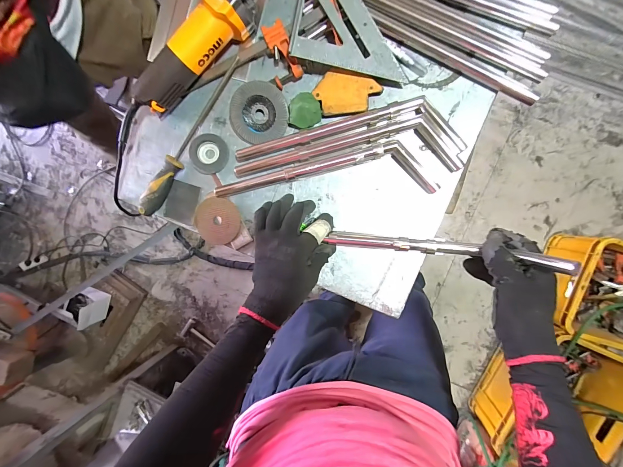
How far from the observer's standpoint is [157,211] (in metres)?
0.503

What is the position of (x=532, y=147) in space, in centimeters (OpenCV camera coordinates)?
(96.9, -37.6, 122.7)

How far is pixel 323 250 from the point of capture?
1.449 ft

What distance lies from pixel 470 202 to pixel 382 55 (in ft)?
3.508

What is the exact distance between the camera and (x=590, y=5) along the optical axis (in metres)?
1.165

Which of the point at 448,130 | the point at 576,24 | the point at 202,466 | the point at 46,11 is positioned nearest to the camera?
the point at 202,466

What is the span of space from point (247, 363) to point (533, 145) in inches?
57.57

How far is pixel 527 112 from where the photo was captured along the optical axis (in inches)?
47.98

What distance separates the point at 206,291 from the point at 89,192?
2.766 ft

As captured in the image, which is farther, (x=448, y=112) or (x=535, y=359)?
(x=448, y=112)

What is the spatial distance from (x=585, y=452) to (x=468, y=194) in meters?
1.139

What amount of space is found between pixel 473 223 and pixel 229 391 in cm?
127.2

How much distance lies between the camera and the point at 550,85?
118.3 centimetres

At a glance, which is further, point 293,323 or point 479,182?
point 479,182

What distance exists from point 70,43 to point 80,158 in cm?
125.8

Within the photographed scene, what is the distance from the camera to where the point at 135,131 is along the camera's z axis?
50.3 cm

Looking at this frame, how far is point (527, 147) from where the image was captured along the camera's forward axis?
122.6 centimetres

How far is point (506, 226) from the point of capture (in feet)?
4.143

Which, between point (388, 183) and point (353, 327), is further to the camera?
point (353, 327)

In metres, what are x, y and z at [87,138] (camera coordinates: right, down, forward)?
(-0.854, -0.365, 1.073)

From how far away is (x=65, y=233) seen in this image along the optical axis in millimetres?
1618

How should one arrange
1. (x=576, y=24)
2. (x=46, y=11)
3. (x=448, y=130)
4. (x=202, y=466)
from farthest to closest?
1. (x=576, y=24)
2. (x=46, y=11)
3. (x=448, y=130)
4. (x=202, y=466)

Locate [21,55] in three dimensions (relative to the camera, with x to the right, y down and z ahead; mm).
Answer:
(-518, -319, 502)
